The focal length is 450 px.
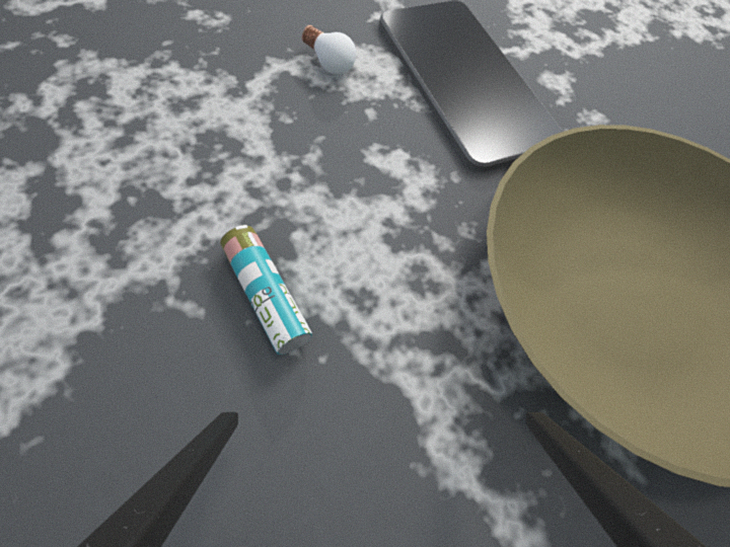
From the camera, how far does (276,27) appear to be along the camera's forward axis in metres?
0.319

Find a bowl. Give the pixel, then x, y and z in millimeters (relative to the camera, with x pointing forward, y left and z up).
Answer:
(624, 286), at (247, -143, -7)

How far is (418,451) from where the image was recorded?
0.200m

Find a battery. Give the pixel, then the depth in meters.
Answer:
(266, 290), 0.207 meters

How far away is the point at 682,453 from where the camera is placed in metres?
0.188

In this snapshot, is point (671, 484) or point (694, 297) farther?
point (694, 297)

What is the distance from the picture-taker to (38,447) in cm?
18.4

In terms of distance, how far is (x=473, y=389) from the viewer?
0.215 meters

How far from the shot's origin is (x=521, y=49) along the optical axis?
33.9 centimetres

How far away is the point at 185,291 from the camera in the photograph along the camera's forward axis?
22.1cm

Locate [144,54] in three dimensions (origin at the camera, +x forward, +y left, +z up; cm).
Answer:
(29.2, 14.4, 14.4)

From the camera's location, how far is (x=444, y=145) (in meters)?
0.285

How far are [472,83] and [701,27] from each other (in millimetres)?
240

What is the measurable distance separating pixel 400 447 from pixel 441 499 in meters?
0.027

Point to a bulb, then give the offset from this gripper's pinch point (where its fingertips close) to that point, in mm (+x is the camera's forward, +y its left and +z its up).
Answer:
[331,50], offset (140, 27, 188)

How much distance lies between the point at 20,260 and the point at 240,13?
22.3cm

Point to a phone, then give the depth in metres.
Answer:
(467, 83), 0.302 metres

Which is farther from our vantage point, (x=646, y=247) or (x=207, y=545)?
(x=646, y=247)

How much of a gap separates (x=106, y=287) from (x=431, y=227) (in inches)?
6.75

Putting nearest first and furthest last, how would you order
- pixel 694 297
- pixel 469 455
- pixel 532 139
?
pixel 469 455, pixel 694 297, pixel 532 139

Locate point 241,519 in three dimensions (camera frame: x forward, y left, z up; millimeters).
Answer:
(180, 50, -99)
